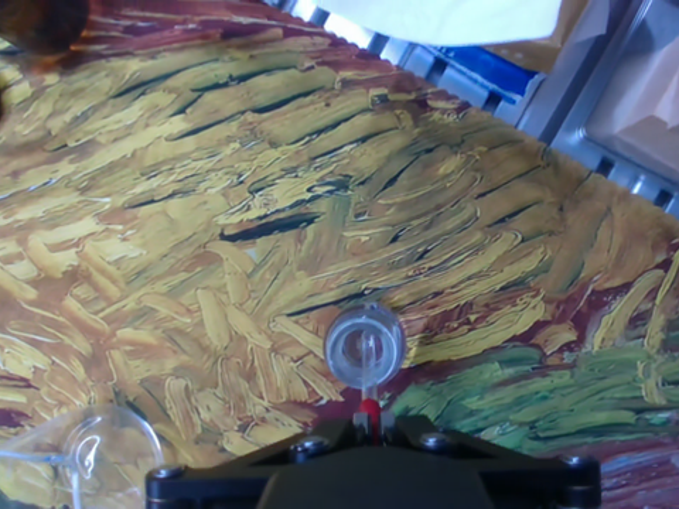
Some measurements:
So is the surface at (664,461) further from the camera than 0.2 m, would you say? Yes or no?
yes

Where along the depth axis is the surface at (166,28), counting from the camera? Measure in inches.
16.0 in

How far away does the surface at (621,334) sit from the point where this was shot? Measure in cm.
37.8 cm

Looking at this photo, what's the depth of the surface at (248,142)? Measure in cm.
40.3 cm

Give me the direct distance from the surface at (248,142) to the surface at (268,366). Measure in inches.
5.5 in

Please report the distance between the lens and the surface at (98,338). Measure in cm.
41.4 cm

